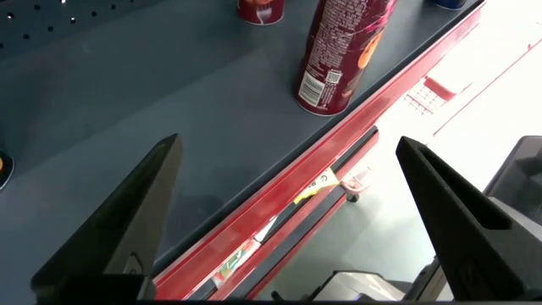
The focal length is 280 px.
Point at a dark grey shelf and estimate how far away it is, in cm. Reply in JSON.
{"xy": [152, 93], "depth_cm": 28.5}
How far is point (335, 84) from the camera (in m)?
0.265
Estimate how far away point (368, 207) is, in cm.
125.4
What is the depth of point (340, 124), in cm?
30.1
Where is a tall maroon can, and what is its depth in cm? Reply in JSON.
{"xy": [340, 51], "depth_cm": 23.7}
